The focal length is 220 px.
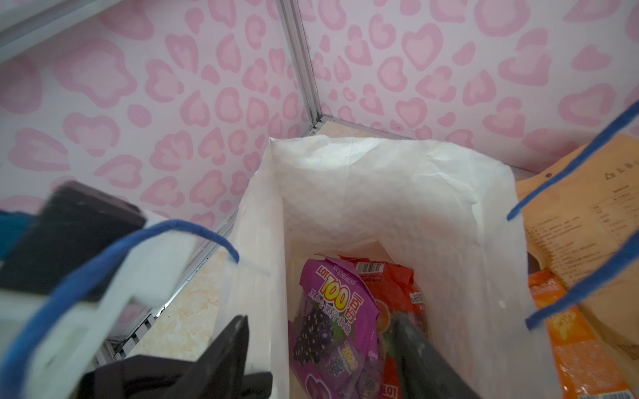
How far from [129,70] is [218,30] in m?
0.173

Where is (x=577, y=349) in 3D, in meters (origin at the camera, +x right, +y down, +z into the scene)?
(0.295, 0.157, 0.252)

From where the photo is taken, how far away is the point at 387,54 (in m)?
0.463

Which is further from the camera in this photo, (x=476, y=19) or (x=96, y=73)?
(x=476, y=19)

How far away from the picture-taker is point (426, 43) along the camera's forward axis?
0.408 m

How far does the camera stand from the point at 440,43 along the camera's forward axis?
395 mm

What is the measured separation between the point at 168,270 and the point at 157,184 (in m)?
0.443

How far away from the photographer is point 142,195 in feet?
1.405

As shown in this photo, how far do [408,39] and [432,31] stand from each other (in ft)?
0.147

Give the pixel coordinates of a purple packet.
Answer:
[331,311]

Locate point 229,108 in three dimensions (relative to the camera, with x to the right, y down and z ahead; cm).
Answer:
(-19.8, -19.4, 50.0)

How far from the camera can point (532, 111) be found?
0.384 m

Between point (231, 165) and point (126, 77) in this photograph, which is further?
point (231, 165)

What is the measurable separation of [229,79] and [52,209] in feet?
1.613

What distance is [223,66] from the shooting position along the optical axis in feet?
1.507

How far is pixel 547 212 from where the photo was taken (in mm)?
305

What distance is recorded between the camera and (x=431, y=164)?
0.207 m

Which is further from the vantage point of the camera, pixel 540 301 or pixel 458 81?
pixel 458 81

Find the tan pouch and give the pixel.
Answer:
[588,224]
